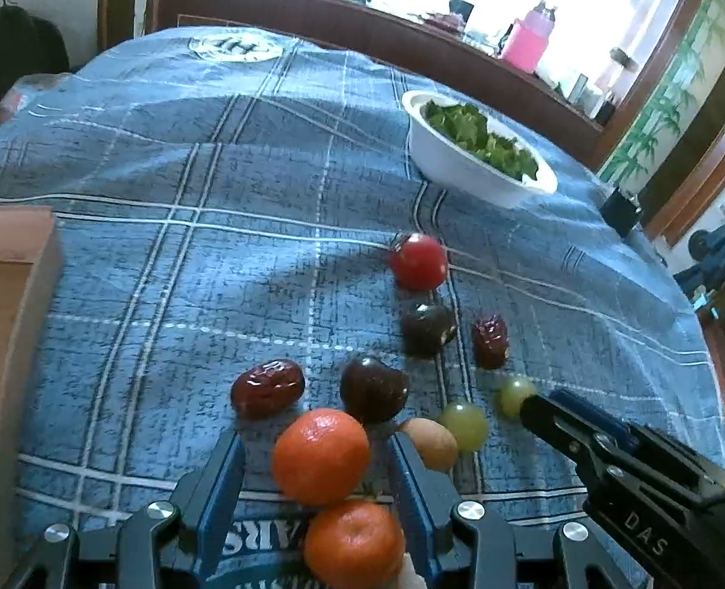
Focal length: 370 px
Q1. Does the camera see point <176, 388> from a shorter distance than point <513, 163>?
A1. Yes

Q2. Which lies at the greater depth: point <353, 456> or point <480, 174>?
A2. Point <480, 174>

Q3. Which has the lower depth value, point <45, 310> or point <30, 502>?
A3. Point <30, 502>

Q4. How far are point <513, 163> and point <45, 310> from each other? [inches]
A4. 12.7 inches

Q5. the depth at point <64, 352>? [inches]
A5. 4.8 inches

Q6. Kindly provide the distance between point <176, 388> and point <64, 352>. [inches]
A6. 2.3 inches

